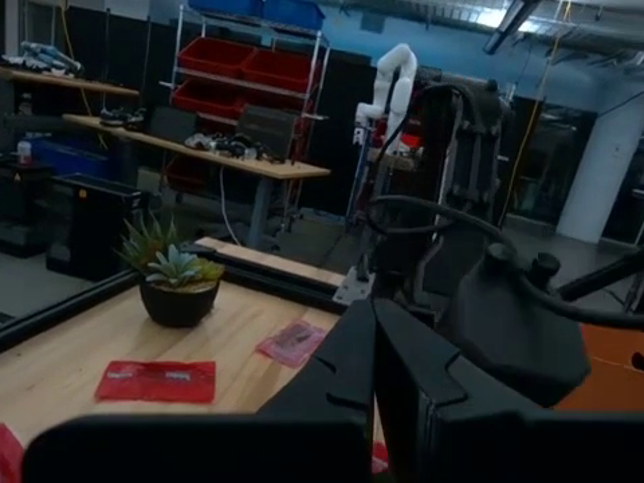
Which side, left or right, should the arm veer to deliberately nudge the plant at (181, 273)?
[A] right
[B] left
Answer:
B
If the plant slid sideways at a constant speed, which way, left or right, would get it out of the photo sooner?
[A] left
[B] right
Answer:
A
